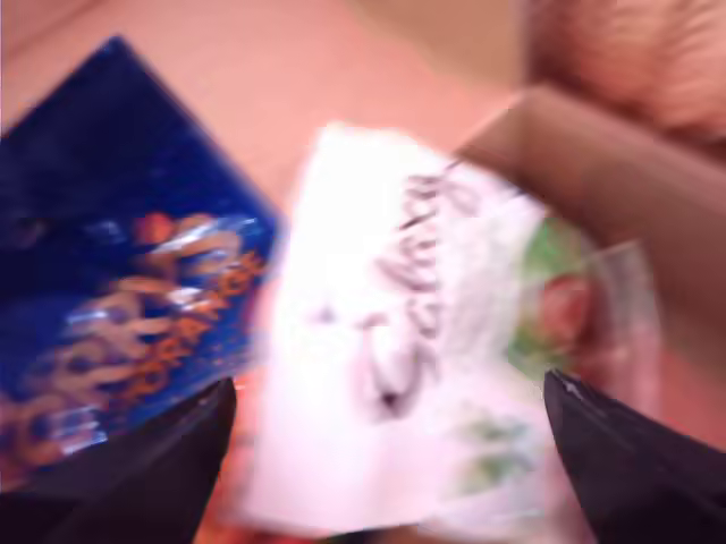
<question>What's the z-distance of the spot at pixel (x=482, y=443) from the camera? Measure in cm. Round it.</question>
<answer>13 centimeters or so.</answer>
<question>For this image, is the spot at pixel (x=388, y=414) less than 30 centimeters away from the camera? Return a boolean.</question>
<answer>true</answer>
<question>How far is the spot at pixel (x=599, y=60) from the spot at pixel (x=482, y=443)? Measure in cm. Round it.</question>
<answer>Looks like 17 centimeters.</answer>
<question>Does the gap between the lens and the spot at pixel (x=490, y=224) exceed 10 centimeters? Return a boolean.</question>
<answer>true</answer>
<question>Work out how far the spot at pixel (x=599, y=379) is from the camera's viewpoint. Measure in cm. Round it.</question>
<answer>Looks like 16 centimeters.</answer>
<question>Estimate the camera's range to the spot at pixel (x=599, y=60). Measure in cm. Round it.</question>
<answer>Around 22 centimeters.</answer>
